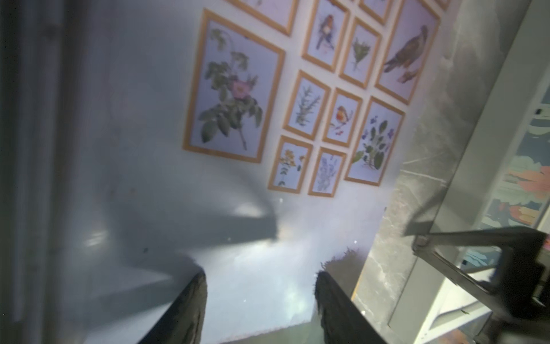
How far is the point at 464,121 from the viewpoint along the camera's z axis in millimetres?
163

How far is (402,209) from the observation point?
16.0 centimetres

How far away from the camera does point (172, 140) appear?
7.4 centimetres

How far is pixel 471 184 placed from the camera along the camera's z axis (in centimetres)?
17.0

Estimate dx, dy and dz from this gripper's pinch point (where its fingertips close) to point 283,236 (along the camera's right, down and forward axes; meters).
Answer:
(0.011, -0.017, 0.016)

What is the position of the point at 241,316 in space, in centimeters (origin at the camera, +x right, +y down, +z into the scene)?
(-1.4, 7.9, 11.3)

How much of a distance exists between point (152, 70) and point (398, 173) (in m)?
0.159

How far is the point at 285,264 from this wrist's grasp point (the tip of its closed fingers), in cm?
2.6

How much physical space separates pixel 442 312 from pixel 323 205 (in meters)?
0.235

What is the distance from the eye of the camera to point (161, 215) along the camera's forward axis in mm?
80

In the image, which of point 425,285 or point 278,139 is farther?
point 425,285

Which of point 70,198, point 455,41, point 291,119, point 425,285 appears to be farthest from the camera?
point 425,285

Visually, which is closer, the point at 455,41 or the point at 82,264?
the point at 82,264

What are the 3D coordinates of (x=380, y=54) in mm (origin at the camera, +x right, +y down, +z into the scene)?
(63, -61, 104)

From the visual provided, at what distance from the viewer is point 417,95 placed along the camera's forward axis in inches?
4.94

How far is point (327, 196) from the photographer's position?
0.116 metres

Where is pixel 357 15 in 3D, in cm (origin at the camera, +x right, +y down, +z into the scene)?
(4.5, -7.1, 9.2)

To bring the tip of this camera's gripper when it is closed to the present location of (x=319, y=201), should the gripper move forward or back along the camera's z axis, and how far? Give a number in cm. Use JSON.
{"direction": "forward", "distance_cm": 2.0}

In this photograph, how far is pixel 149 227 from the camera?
0.259ft

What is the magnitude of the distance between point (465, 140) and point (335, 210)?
15.4 centimetres

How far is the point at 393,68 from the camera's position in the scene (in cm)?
11.0

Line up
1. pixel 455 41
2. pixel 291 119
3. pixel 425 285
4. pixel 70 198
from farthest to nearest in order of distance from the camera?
pixel 425 285 → pixel 455 41 → pixel 291 119 → pixel 70 198

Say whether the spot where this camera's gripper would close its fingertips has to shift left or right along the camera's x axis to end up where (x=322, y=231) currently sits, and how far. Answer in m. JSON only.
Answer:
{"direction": "right", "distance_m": 0.037}

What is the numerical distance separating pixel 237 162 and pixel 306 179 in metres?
0.041

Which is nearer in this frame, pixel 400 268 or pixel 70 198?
pixel 70 198

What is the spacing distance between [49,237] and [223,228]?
0.061 metres

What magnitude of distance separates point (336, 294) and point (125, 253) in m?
0.088
